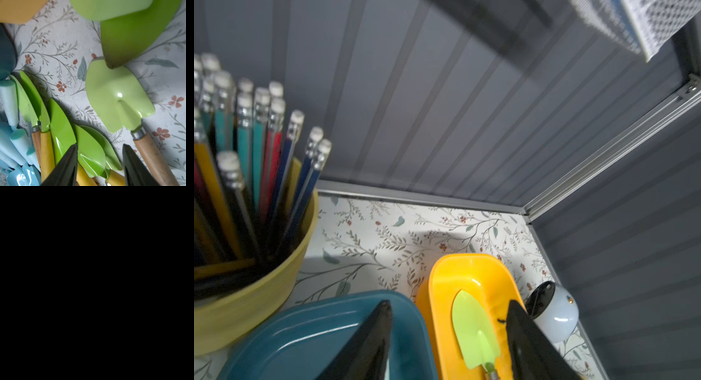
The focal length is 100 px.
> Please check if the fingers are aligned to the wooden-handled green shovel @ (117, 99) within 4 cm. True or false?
true
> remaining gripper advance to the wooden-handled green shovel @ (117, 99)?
I'd say 6.3 cm.
